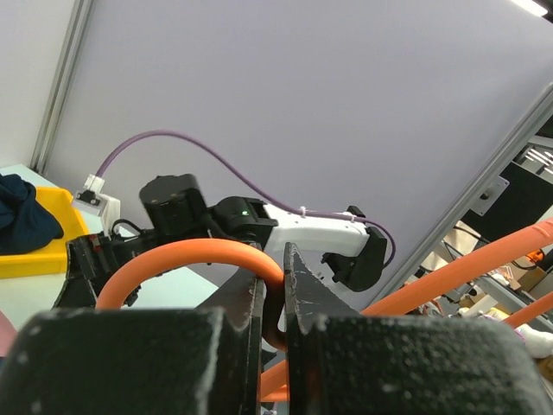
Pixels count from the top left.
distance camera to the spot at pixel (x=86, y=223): 87.9cm
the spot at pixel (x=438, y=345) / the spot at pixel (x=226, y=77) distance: 87.2cm
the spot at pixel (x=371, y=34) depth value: 74.1cm
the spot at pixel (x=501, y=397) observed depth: 2.9cm
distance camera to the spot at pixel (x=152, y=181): 41.3cm
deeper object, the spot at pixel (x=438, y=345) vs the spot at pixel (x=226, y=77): the spot at pixel (x=226, y=77)
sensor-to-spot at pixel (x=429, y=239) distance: 84.5cm
